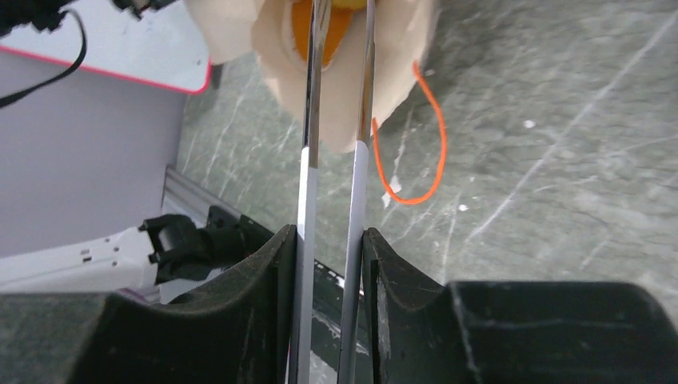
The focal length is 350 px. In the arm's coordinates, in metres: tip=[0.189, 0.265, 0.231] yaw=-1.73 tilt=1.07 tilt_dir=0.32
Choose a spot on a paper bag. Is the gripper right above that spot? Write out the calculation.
Paper bag: pixel (405, 16)
Where the gripper would land: (493, 214)
Gap right in the picture: about -0.071 m
Gap up in the picture: about 0.193 m
Picture right, in the arm's axes = (cos(yaw), sin(yaw)) = (cos(-1.73), sin(-1.73)) = (-0.159, -0.987)
Picture up, in the arm's axes = (-sin(yaw), cos(yaw)) = (0.987, -0.159)
Move = gap right * picture right + gap up * picture up = -0.071 * (-0.159, -0.987) + 0.193 * (0.987, -0.159) = (0.202, 0.039) m
Goal = tip + move = (0.189, 0.265) + (0.202, 0.039) = (0.391, 0.304) m
Length of the move = sqrt(0.202^2 + 0.039^2) = 0.206 m
Lined up (within 0.02 m)? 0.206 >= 0.02, so no
